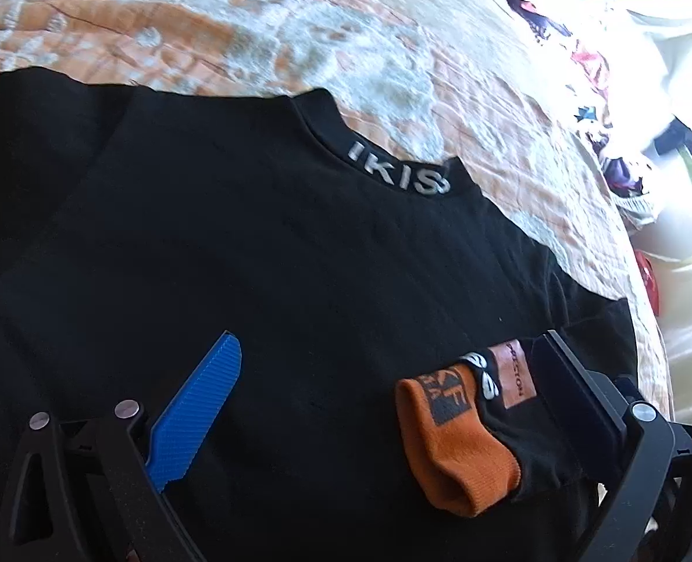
**Question:** between point (599, 110) and point (305, 459) which is further from camera
**Answer:** point (599, 110)

**Question:** If you measured straight from point (209, 164) to point (305, 459) with a ruler, what would you get?
**Answer:** 15.7cm

**Question:** Which is farther out, point (320, 106) or point (209, 164)?
**Answer:** point (320, 106)

**Question:** What's the depth of point (379, 201) in this frame?
**Answer:** 22.9cm

**Question:** Estimate the distance between the camera and point (489, 154).
**Answer:** 35.8cm

**Question:** Please report the distance between the lens and point (113, 114).
**Answer:** 15.3cm

**Question:** Tell me how far it is between point (489, 154) and point (113, 114).
**Answer:** 36.1cm

